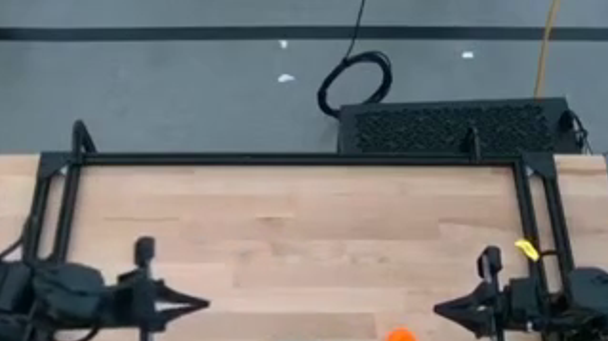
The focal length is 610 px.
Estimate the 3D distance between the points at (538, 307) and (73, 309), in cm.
61.2
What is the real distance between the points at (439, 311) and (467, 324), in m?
0.051
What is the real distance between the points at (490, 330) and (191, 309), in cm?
41.5
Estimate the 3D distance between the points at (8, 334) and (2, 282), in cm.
18.8
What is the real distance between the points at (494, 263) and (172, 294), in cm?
45.4
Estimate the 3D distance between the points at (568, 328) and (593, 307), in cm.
9.1
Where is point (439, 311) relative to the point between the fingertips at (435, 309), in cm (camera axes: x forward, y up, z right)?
-0.7, -0.2, 0.4
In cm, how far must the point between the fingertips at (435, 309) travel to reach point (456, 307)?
3.0
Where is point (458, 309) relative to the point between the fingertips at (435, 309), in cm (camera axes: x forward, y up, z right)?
-1.1, 0.1, 3.0
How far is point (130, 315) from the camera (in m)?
0.740
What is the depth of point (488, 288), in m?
0.861
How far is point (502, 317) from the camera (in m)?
0.871
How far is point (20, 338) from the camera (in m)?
0.918
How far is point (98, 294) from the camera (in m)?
0.779
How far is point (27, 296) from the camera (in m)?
0.752
